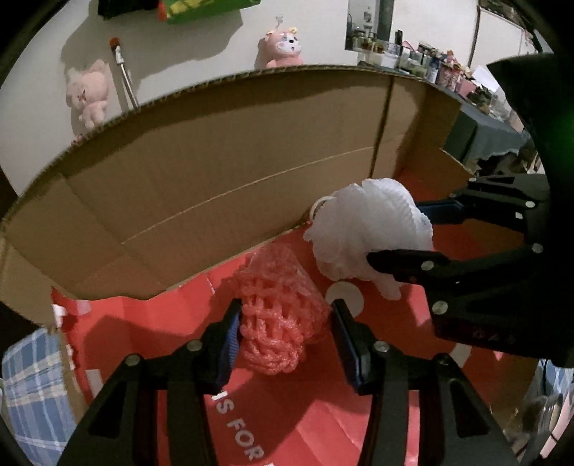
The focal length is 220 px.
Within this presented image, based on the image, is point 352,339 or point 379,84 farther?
point 379,84

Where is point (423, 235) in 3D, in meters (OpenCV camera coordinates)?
(0.090, -0.009, 0.125)

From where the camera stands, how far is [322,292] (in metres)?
0.17

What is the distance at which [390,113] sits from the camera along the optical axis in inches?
5.56

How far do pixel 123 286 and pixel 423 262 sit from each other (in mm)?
202

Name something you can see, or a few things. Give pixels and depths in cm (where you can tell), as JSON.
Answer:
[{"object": "cardboard box", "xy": [222, 151], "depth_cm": 10.8}, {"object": "pink foam net", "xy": [278, 323]}]

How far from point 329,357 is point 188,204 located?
0.451 feet

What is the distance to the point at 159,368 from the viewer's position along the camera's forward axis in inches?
2.36

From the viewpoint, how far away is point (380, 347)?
0.07 m

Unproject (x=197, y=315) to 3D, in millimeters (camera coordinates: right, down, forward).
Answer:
(-69, 51, 155)

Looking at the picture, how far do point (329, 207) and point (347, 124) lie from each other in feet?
0.21

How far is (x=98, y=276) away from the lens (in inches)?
4.46

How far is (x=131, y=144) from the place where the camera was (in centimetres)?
7.5

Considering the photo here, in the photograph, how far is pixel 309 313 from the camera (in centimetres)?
9.6

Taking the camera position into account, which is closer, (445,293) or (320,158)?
(445,293)

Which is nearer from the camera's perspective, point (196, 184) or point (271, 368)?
point (271, 368)

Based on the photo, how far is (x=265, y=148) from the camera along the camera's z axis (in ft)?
0.40

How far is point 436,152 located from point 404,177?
54mm
